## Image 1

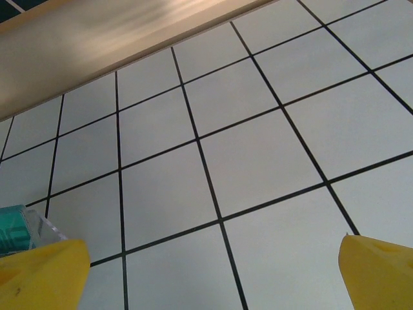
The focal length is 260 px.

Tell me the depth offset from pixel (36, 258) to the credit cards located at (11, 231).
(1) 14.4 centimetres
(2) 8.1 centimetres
(1)
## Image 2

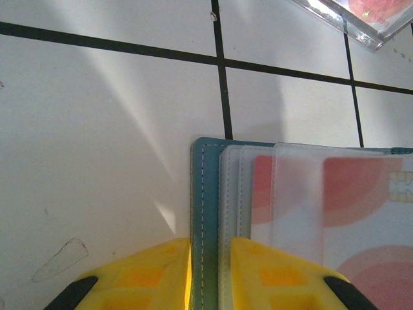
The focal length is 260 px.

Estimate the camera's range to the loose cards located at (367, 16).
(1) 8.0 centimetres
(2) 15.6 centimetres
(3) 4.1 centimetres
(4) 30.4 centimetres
(2)
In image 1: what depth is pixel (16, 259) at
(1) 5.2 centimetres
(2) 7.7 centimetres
(2)
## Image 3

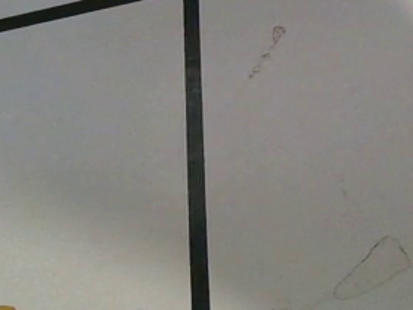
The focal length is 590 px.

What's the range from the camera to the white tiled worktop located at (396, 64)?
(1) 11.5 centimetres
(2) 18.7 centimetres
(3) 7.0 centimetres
(1)
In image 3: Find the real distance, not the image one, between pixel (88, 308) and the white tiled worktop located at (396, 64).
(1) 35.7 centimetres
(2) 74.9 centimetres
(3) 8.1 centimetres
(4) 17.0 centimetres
(3)
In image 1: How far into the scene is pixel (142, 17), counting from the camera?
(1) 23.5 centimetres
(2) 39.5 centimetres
(2)
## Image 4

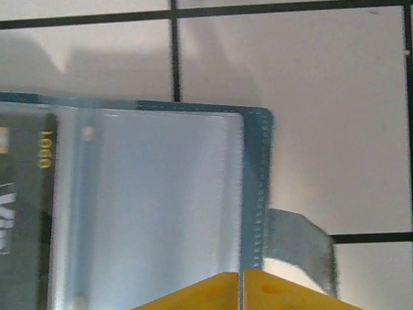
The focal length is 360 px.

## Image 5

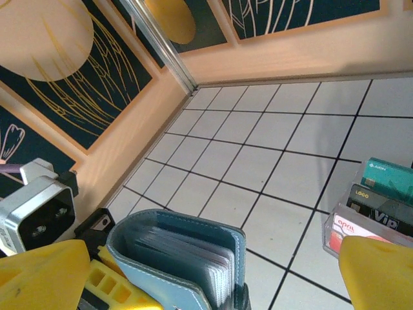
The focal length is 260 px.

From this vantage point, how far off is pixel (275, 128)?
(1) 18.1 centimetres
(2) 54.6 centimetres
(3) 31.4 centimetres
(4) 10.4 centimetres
(2)
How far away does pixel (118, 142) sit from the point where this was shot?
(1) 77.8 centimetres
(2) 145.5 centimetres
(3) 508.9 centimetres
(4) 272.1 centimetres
(1)
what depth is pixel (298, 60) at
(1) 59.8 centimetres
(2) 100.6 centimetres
(1)
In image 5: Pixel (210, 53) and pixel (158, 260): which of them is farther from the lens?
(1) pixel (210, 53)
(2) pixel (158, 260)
(1)
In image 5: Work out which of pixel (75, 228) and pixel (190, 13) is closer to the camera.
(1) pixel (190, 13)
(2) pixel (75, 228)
(2)
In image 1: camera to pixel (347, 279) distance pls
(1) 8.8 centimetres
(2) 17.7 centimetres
(1)
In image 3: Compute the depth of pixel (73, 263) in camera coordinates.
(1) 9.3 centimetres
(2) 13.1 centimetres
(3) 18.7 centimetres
(2)
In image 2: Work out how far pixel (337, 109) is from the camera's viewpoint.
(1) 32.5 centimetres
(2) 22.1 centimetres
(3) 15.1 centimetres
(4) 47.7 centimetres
(3)
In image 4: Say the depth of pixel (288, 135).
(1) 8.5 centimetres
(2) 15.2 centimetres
(2)
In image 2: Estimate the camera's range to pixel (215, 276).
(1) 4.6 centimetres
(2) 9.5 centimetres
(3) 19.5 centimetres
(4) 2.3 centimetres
(2)
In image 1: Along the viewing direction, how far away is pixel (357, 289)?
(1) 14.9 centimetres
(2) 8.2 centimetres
(2)
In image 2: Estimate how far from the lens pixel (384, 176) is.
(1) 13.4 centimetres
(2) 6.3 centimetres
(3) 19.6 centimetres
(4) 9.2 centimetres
(4)
